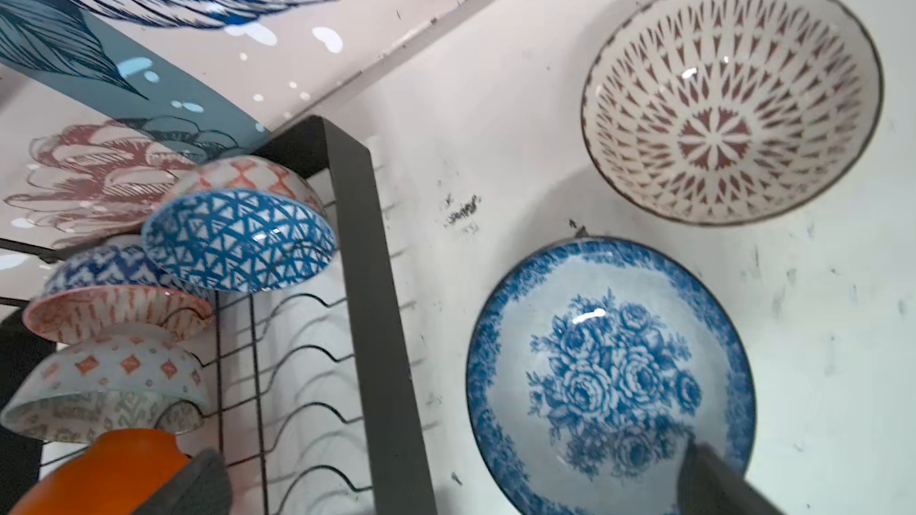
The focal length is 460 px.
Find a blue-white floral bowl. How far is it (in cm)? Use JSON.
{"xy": [608, 372], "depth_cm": 23.9}
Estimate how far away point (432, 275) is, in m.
0.311
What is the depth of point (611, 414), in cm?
23.3
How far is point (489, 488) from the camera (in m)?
0.258
